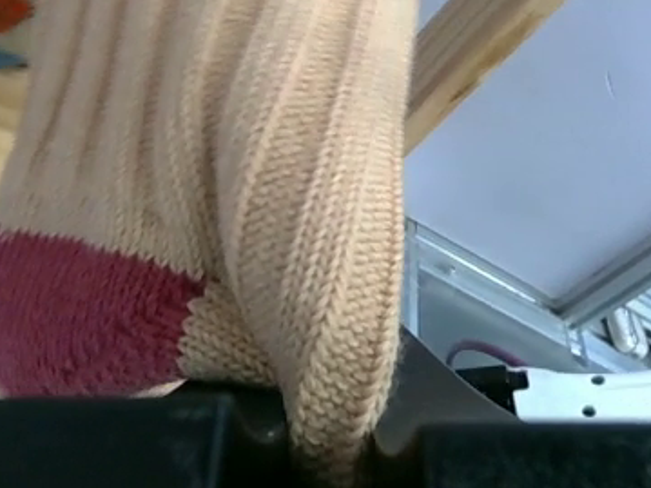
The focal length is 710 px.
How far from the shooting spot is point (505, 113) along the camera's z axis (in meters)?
0.609

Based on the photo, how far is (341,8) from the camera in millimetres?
101

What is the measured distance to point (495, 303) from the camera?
715mm

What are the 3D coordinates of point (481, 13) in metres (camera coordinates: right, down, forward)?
(0.072, -0.106, 0.319)

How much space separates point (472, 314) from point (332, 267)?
620 mm

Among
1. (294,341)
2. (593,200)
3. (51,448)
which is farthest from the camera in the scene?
(593,200)

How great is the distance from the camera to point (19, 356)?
11.6cm

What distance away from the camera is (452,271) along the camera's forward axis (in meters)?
0.707

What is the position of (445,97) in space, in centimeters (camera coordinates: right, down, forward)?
(5.8, -7.1, 33.9)

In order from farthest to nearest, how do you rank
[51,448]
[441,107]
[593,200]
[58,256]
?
[593,200] > [441,107] > [58,256] > [51,448]

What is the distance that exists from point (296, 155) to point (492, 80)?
20.99 inches

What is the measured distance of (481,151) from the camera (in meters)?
0.643

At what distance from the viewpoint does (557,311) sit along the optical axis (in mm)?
774

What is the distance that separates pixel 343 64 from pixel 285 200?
23 millimetres

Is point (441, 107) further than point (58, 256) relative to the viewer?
Yes

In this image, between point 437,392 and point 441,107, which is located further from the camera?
point 441,107

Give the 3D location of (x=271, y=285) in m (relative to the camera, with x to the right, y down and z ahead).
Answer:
(-0.006, 0.005, 0.084)

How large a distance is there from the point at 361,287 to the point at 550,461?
5.0cm

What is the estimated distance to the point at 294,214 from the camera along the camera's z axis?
86mm

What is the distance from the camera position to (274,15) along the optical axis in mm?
99

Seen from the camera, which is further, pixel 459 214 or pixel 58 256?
pixel 459 214

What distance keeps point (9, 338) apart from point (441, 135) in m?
0.553
